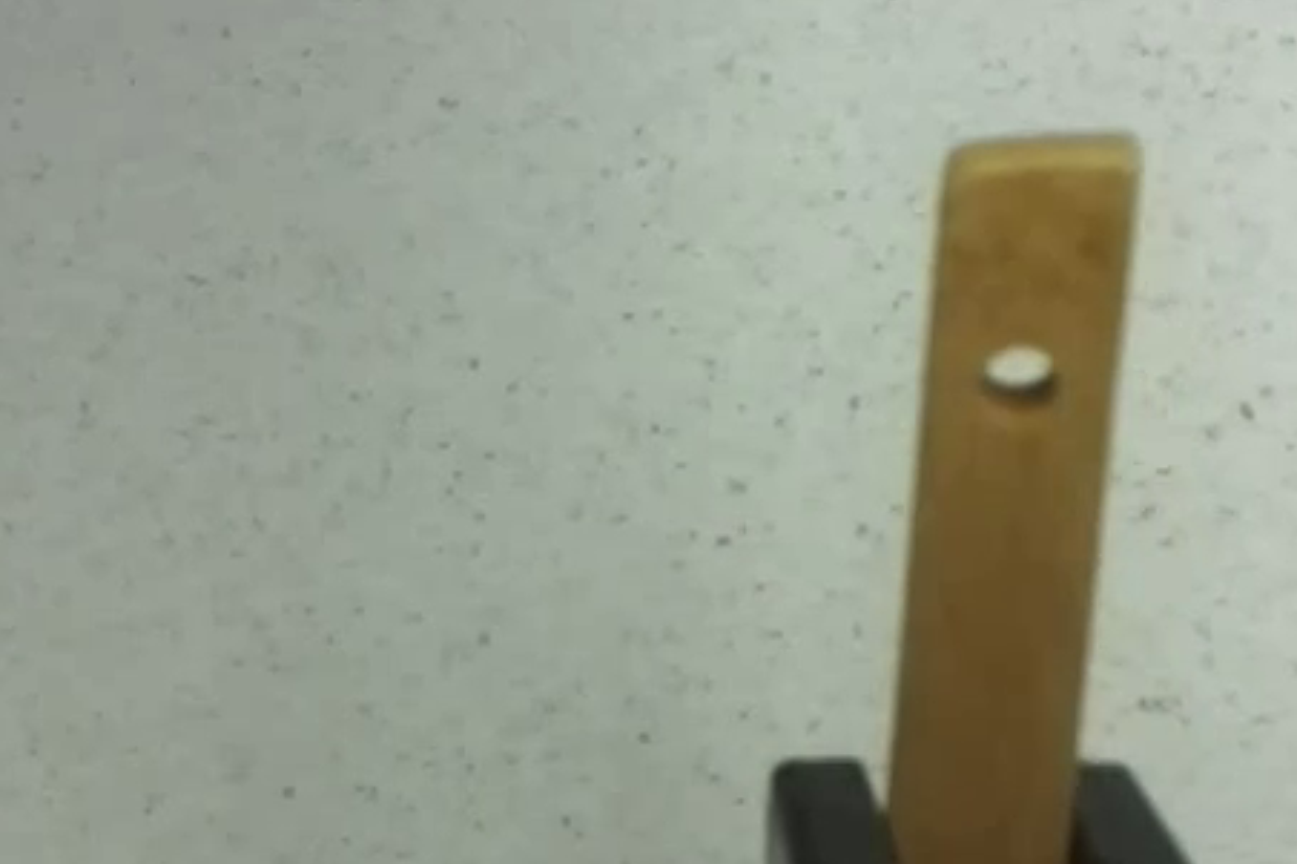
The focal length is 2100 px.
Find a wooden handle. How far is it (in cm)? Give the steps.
Location: (1025, 262)
Edge pixels: (906, 626), (1086, 645)
Apparent size = √((1086 - 906)² + (645 - 626)²) = 181 px
True size ≈ 1.2 cm
Distance = focal length · true size / apparent size = 2100 · 1.2 / 181 = 13.9 cm
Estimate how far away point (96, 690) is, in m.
0.391
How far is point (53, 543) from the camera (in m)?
0.404
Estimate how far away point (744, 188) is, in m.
0.378
